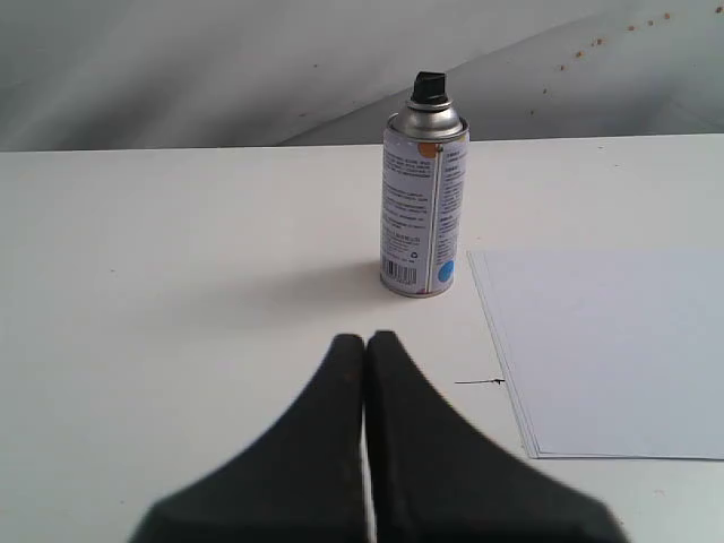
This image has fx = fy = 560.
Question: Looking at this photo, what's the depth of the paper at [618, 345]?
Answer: Roughly 0.386 metres from the viewpoint.

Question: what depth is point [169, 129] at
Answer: Roughly 0.750 metres from the viewpoint.

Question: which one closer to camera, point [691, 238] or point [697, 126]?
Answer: Point [691, 238] is closer.

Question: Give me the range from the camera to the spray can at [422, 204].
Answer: The depth is 0.384 metres.

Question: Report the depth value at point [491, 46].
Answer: 0.719 metres from the camera.

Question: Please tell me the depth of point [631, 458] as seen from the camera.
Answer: About 0.311 metres from the camera.

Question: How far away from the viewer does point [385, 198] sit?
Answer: Roughly 0.403 metres from the viewpoint.

